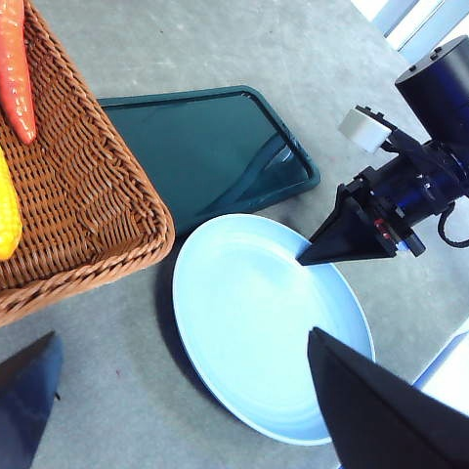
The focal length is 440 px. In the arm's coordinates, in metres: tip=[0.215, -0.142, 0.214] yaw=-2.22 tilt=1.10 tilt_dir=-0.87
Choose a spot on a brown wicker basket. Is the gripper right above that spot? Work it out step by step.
Brown wicker basket: at (91, 186)
Spot straight below the gripper: below the picture
Offset right in the picture ≈ -0.020 m
Offset up in the picture ≈ 0.197 m
Picture right, in the arm's axes = (cos(yaw), sin(yaw)) = (cos(-2.22), sin(-2.22)) = (-0.605, -0.797)
Picture up, in the arm's axes = (-sin(yaw), cos(yaw)) = (0.797, -0.605)
Move = offset right * picture right + offset up * picture up = -0.020 * (-0.605, -0.797) + 0.197 * (0.797, -0.605) = (0.169, -0.103) m
Target = tip + move = (0.215, -0.142) + (0.169, -0.103) = (0.384, -0.245) m
Distance to move = sqrt(0.169^2 + (-0.103)^2) = 0.198 m
Lined up (within 0.02 m)? 0.198 >= 0.02, so no
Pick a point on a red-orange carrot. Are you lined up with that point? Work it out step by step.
Red-orange carrot: at (9, 59)
Spot straight below the gripper: below the picture
Offset right in the picture ≈ -0.103 m
Offset up in the picture ≈ 0.277 m
Picture right, in the arm's axes = (cos(yaw), sin(yaw)) = (cos(-2.22), sin(-2.22)) = (-0.605, -0.797)
Picture up, in the arm's axes = (-sin(yaw), cos(yaw)) = (0.797, -0.605)
Move = offset right * picture right + offset up * picture up = -0.103 * (-0.605, -0.797) + 0.277 * (0.797, -0.605) = (0.283, -0.085) m
Target = tip + move = (0.215, -0.142) + (0.283, -0.085) = (0.498, -0.227) m
Distance to move = sqrt(0.283^2 + (-0.085)^2) = 0.295 m
Lined up (within 0.02 m)? 0.295 >= 0.02, so no
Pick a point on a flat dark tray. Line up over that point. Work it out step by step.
Flat dark tray: at (208, 147)
Spot straight below the gripper: below the picture
Offset right in the picture ≈ 0.099 m
Offset up in the picture ≈ 0.330 m
Picture right, in the arm's axes = (cos(yaw), sin(yaw)) = (cos(-2.22), sin(-2.22)) = (-0.605, -0.797)
Picture up, in the arm's axes = (-sin(yaw), cos(yaw)) = (0.797, -0.605)
Move = offset right * picture right + offset up * picture up = 0.099 * (-0.605, -0.797) + 0.330 * (0.797, -0.605) = (0.203, -0.279) m
Target = tip + move = (0.215, -0.142) + (0.203, -0.279) = (0.418, -0.421) m
Distance to move = sqrt(0.203^2 + (-0.279)^2) = 0.345 m
Lined up already (within 0.02 m)? 0.345 >= 0.02, so no
